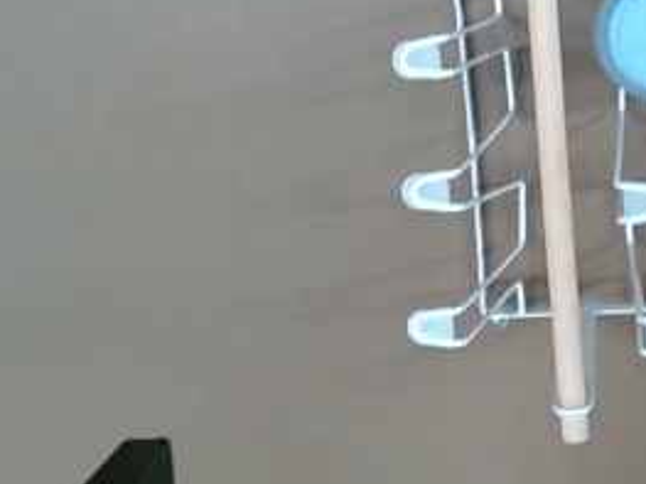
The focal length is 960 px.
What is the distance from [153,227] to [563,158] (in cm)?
35.3

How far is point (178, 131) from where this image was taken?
681 millimetres

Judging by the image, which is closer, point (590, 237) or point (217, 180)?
point (590, 237)

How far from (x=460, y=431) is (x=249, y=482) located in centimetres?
16.4

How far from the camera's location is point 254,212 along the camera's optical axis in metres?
0.680

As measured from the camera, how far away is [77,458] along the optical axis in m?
0.773

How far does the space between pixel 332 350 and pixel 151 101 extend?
0.697 feet

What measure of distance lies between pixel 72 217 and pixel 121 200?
4.0cm

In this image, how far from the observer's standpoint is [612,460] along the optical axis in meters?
0.653

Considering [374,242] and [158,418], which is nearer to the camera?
[374,242]

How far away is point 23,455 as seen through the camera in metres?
0.786

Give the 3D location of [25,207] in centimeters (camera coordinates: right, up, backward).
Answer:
(-20.6, 2.7, -73.0)

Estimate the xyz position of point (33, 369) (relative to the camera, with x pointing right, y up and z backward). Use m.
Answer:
(-0.206, -0.091, -0.764)

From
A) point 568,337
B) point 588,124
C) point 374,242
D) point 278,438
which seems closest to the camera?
point 568,337

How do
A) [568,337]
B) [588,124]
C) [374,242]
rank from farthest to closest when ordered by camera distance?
[374,242] > [588,124] > [568,337]

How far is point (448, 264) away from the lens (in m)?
0.650

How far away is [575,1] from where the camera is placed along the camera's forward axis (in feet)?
1.891

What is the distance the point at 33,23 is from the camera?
0.690 meters

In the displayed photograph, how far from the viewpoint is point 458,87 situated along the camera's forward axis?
615 millimetres

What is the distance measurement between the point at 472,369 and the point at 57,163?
12.78 inches

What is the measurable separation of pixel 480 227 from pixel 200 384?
23.8 centimetres

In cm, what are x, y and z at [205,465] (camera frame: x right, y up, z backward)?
(-8.1, -16.1, -74.5)

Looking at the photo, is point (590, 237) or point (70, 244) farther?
point (70, 244)
